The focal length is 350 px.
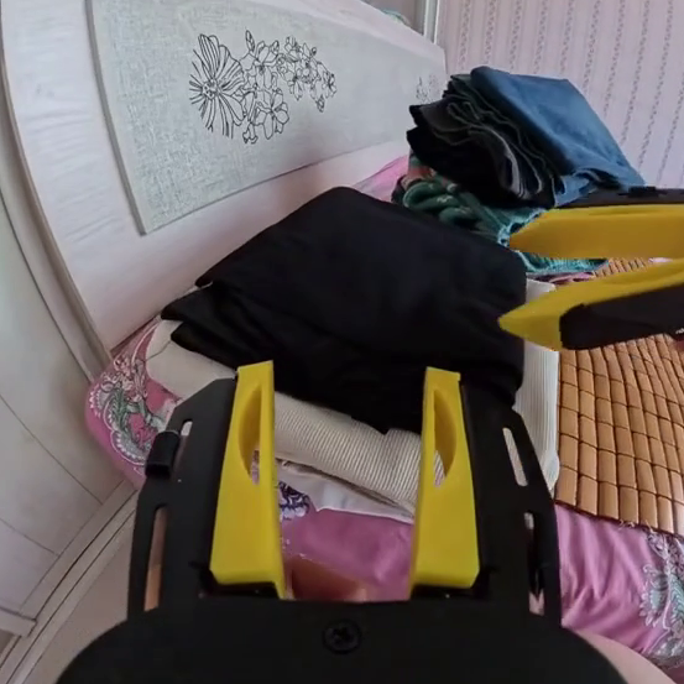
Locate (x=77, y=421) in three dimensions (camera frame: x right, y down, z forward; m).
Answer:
(-0.641, 0.180, 0.686)

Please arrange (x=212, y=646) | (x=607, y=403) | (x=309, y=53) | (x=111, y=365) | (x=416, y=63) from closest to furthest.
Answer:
(x=212, y=646) → (x=607, y=403) → (x=111, y=365) → (x=309, y=53) → (x=416, y=63)

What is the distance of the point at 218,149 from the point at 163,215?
17.2cm

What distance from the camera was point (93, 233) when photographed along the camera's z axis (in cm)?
43.7

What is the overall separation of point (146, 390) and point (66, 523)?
725 mm

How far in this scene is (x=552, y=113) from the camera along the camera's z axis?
45.5cm

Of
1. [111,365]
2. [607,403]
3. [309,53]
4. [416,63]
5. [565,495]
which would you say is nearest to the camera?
[565,495]

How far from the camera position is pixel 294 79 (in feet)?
2.263

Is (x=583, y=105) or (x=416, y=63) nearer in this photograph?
(x=583, y=105)

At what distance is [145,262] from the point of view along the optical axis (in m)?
0.535

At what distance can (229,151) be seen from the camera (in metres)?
0.611

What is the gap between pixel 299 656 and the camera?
4.0 centimetres

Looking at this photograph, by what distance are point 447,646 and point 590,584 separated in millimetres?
361

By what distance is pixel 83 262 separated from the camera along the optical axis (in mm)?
439

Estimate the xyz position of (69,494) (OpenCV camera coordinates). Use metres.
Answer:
(-0.750, 0.400, 0.723)

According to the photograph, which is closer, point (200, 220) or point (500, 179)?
point (500, 179)

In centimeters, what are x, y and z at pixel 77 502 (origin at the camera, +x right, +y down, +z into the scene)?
(-75.6, 43.9, 75.1)

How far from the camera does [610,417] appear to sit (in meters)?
0.388

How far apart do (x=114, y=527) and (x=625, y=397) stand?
4.466 ft

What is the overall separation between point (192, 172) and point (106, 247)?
20.5cm

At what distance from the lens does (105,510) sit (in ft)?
2.821

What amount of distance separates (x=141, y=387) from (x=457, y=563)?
52.0 centimetres

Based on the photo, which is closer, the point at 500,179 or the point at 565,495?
the point at 565,495
